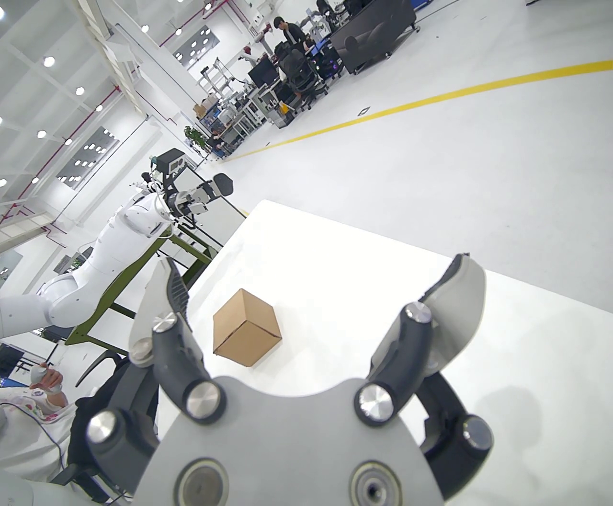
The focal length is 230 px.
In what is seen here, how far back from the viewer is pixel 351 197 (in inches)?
63.58

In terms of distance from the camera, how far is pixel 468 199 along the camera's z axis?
40.54 inches

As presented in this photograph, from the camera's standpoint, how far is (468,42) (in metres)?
1.897

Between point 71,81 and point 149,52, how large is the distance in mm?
1881

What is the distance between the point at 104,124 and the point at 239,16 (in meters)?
3.870

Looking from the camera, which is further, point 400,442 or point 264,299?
point 264,299

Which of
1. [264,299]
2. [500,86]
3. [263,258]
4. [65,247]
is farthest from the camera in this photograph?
[65,247]

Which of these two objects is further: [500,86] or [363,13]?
[363,13]

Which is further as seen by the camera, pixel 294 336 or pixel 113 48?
pixel 113 48

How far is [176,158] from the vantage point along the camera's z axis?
1.641ft

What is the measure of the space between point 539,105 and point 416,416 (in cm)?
159.9

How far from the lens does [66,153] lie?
463.2 cm

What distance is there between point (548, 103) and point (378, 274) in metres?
1.470

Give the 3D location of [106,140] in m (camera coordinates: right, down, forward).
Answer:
(-4.611, -2.221, 4.969)

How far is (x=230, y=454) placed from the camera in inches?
1.81

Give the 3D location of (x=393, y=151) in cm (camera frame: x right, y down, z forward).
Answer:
(61.7, -61.3, 163.5)

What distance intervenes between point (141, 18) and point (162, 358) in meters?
6.522

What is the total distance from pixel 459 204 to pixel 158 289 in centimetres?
123.0

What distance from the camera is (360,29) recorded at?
2487mm

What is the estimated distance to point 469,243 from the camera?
90.6 cm

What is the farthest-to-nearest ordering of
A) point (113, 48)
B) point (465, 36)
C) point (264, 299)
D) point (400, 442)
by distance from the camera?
point (113, 48) > point (465, 36) > point (264, 299) > point (400, 442)

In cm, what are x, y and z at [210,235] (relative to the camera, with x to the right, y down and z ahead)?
(-69.8, -2.0, 166.2)

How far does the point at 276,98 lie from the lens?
9.009 ft
